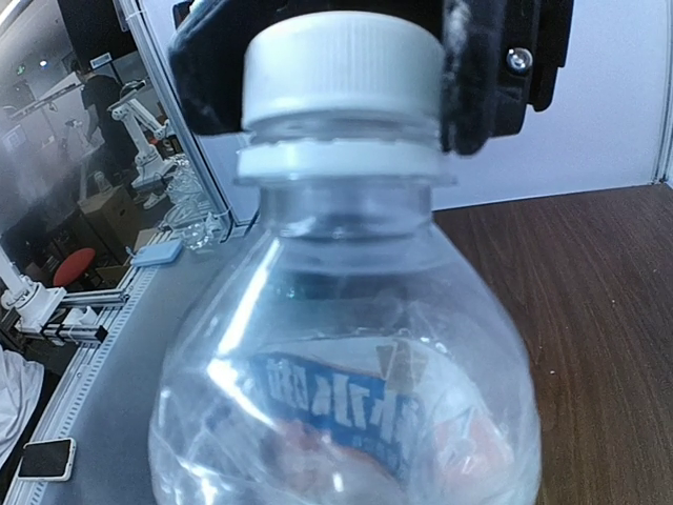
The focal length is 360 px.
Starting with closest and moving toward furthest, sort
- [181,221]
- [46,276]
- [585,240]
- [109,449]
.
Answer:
[109,449], [585,240], [181,221], [46,276]

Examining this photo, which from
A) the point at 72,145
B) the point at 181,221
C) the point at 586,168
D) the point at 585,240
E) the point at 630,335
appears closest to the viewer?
the point at 630,335

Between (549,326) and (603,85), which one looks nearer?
(549,326)

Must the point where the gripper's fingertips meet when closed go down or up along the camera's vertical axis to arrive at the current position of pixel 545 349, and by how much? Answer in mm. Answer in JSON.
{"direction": "down", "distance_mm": 69}

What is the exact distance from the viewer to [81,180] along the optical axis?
8.480 ft

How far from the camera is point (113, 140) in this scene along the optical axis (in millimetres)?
2795

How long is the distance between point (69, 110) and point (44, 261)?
1.590 meters

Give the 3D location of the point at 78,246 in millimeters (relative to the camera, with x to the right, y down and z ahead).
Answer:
(-1999, -26, 2203)

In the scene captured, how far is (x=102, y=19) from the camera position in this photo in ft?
1.759

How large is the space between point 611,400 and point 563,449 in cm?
8.6

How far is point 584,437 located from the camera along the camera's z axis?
0.935ft

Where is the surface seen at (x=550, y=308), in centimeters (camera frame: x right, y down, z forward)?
(28.4, 8.0, 42.5)

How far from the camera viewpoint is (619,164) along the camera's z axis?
1.916 ft

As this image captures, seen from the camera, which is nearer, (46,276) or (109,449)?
(109,449)

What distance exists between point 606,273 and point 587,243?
0.071m

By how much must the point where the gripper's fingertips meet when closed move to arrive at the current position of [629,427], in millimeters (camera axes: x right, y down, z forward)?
(315, 141, 176)

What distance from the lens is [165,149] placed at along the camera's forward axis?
4.015 ft

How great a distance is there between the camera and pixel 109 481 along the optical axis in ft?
1.207

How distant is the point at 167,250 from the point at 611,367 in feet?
2.926

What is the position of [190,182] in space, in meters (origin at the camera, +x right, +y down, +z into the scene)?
(-0.434, -0.195, 0.955)

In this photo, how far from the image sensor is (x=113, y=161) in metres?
2.957

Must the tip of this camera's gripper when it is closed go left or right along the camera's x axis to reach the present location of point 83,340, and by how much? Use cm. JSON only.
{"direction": "left", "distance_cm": 57.2}

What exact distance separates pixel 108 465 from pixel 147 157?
1106mm

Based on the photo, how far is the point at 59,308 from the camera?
2.413 ft

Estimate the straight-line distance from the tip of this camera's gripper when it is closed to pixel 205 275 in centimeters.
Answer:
66.5

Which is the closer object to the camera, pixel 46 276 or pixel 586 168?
pixel 586 168

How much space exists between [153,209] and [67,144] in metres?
1.071
